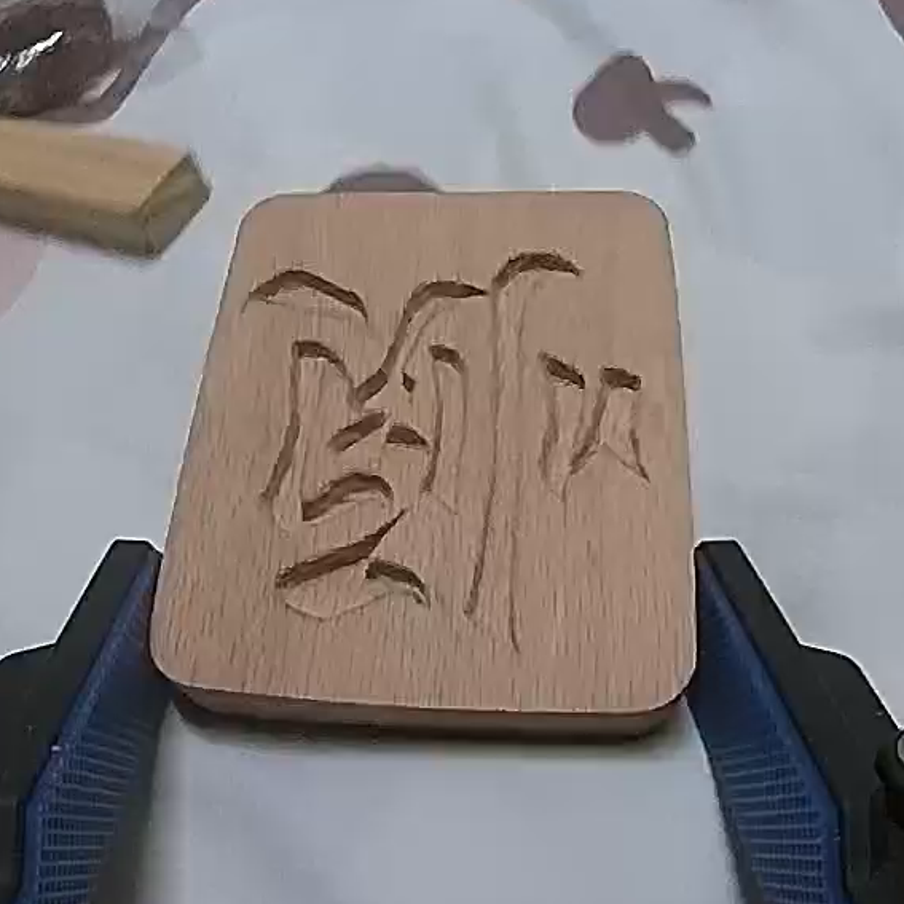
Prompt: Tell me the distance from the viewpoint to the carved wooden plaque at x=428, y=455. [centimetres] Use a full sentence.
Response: Looking through the camera, the carved wooden plaque at x=428, y=455 is about 11.7 cm away.

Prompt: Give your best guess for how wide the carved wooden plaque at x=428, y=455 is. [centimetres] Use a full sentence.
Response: The carved wooden plaque at x=428, y=455 is approximately 6.2 cm in width.

